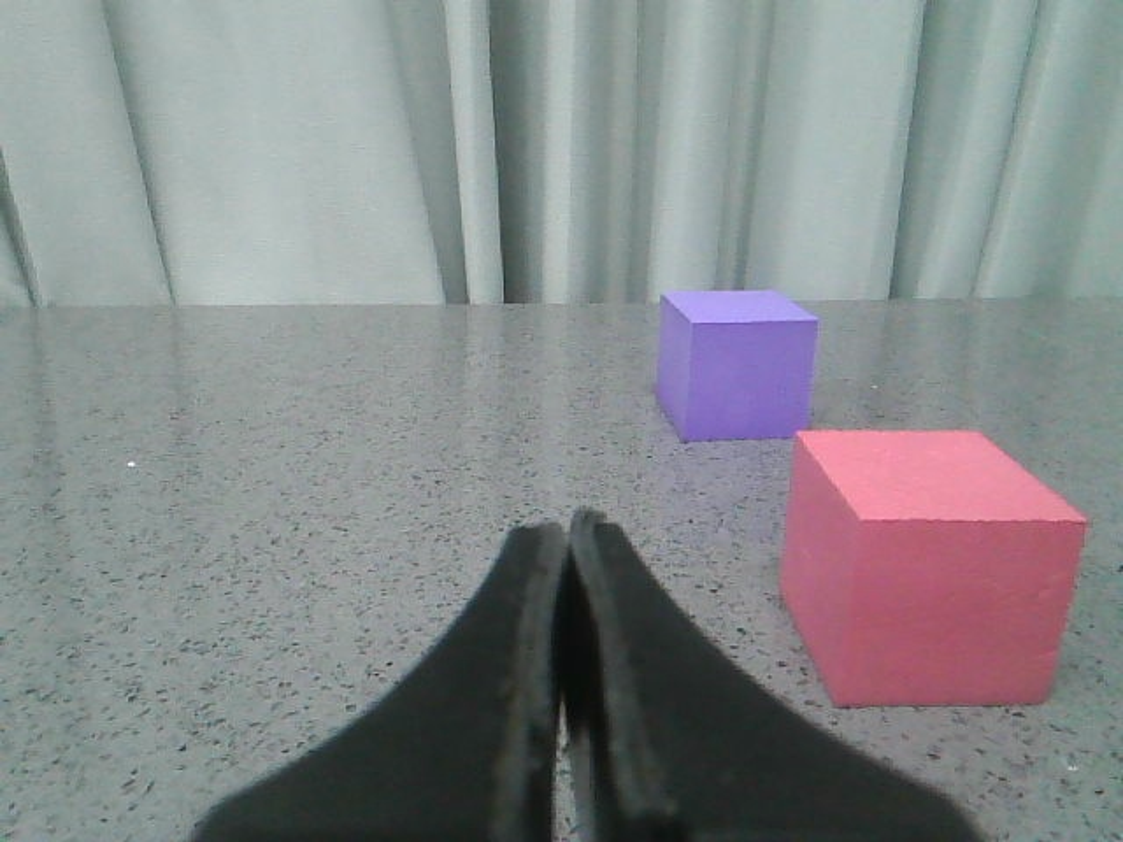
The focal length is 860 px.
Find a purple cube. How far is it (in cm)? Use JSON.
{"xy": [734, 349], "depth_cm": 39.9}
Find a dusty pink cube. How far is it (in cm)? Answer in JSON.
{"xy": [930, 562], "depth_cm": 22.6}
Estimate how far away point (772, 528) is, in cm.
33.4
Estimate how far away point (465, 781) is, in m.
0.061
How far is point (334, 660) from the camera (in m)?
0.256
